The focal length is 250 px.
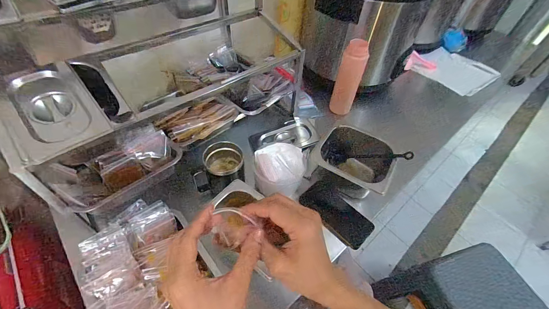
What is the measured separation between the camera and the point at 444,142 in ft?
3.746

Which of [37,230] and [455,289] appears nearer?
[37,230]

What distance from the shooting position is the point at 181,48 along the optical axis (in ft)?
2.538

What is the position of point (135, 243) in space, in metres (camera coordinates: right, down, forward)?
(-0.250, 0.160, 0.451)

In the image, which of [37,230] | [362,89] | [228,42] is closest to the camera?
[37,230]

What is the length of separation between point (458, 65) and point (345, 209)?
0.879 metres

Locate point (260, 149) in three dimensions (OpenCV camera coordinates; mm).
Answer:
(-31, -10, 568)

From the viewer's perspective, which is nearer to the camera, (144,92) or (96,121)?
(96,121)

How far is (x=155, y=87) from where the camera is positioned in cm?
77.8

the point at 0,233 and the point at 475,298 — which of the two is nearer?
the point at 0,233

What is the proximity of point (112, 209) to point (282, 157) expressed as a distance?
1.161 ft

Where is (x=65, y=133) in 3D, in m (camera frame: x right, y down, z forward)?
(-0.315, -0.032, 0.378)

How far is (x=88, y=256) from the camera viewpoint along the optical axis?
42.6 cm

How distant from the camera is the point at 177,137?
1.791 feet

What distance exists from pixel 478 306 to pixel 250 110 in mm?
898

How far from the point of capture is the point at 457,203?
4.768 feet

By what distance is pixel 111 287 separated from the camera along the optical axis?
15.67 inches

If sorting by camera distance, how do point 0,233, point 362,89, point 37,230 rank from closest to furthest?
point 0,233
point 37,230
point 362,89

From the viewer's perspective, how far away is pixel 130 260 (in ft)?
1.415

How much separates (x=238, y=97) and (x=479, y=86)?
35.45 inches

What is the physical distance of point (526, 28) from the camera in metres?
1.310

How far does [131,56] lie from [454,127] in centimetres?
123.1

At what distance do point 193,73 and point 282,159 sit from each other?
38.7 centimetres
